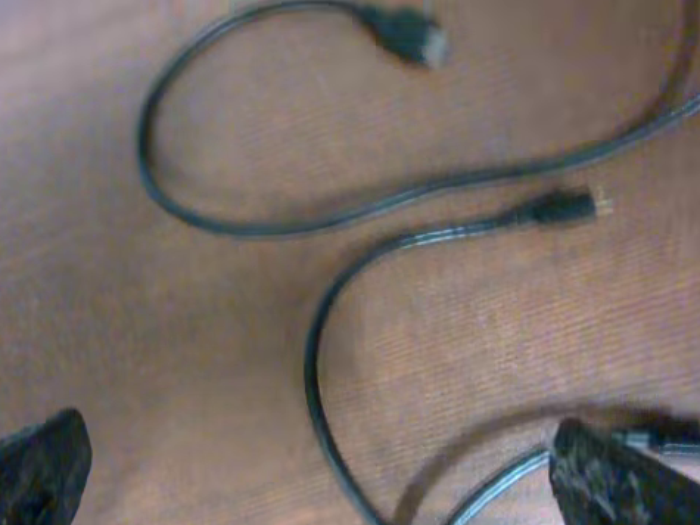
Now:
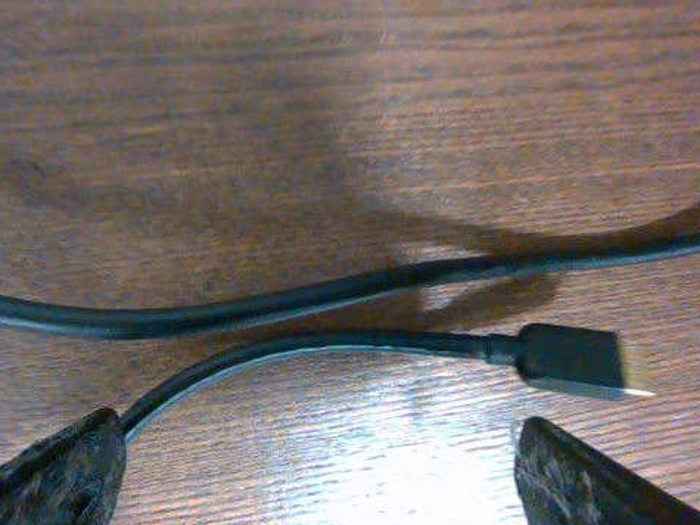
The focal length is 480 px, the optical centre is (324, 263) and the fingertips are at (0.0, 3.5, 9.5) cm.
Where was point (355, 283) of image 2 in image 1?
[410, 193]
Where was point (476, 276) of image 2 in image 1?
[494, 181]
